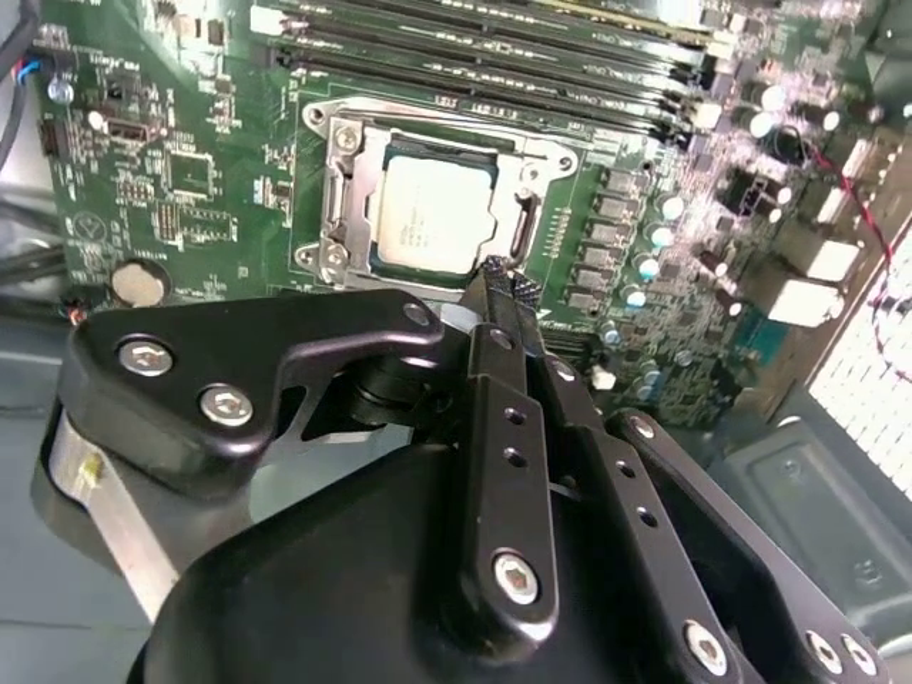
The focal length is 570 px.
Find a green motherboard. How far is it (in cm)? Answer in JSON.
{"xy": [242, 148], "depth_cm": 20.8}
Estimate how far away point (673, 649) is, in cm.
6.2
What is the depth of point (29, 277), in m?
0.241
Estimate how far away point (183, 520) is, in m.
0.067
